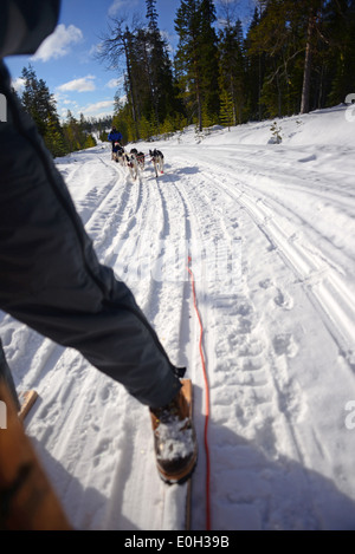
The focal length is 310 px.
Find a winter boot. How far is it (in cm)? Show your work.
Position in the image: (174, 440)
Edges: (176, 482), (179, 391)
Apparent size = √((179 − 176)² + (482 − 391)²) = 91 px
True size ≈ 26.8 cm
Depth = focal length × true size / apparent size = 310 × 26.8 / 91 = 91.3 cm
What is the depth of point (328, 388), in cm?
104.3
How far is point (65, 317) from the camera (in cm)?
78.6
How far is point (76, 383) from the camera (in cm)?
115.9
